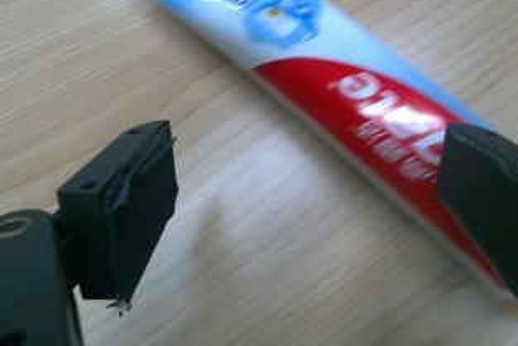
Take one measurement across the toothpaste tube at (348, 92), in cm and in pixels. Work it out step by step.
Real size ≈ 3.8 cm
Edges: (317, 129), (387, 47)
Apparent size = √((387 - 317)² + (129 - 47)²) = 108 px
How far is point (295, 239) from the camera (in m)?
0.129
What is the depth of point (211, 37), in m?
0.141
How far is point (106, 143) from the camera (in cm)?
14.0
